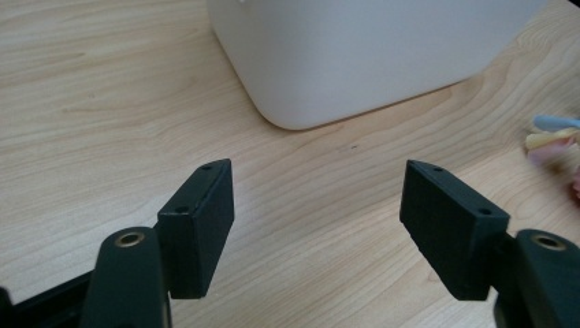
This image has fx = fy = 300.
Question: Is the surface at 565,78 nearer to the point the photo was taken from than the surface at 36,222?
a. Yes
b. No
Answer: b

Question: Give the 3D distance separating the surface at 405,298 and the surface at 307,196.
a. 293 mm
b. 162 mm
c. 529 mm
d. 89 mm
Answer: d

Question: From where this photo was taken, how far away is the surface at 405,298?
a. 367 mm
b. 45 mm
c. 183 mm
d. 91 mm
Answer: c

Question: Quick one: how much further out is the surface at 178,73 than the surface at 307,196?
a. 40 mm
b. 19 mm
c. 9 mm
d. 4 mm
Answer: a

Question: How far is the surface at 84,183 from me, looking through this camera?
a. 189 mm
b. 332 mm
Answer: a

